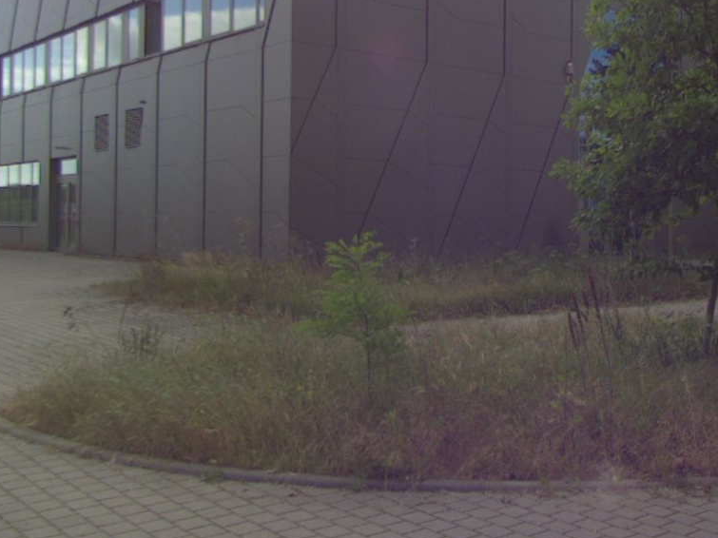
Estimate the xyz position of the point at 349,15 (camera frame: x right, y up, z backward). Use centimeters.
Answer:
(-21, 558, -2146)

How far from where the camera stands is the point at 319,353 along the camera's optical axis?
776cm

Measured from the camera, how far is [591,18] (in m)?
9.08

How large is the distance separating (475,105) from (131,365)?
59.1ft

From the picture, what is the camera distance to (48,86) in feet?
105

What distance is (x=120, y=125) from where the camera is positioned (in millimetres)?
27898

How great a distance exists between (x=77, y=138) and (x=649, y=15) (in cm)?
2379

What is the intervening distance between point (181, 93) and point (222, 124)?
2493mm

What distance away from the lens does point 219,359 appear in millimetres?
7741

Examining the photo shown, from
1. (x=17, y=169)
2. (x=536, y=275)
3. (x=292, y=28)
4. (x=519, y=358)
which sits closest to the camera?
(x=519, y=358)

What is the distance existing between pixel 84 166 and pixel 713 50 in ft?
80.7

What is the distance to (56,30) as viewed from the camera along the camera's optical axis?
32.2 metres

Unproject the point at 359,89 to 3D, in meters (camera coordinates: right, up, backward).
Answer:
(0.02, 3.99, -21.74)

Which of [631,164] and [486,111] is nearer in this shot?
[631,164]

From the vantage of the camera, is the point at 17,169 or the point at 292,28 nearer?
the point at 292,28

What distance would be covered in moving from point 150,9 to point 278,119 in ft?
37.5

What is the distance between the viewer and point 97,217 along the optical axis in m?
29.1

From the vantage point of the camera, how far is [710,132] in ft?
28.9

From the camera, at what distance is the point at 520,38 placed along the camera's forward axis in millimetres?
24770

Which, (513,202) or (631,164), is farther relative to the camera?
(513,202)

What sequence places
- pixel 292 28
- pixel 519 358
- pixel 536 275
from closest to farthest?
pixel 519 358, pixel 536 275, pixel 292 28

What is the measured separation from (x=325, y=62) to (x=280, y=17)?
1347mm

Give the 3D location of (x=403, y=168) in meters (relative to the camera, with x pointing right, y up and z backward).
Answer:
(1.08, 2.34, -22.61)
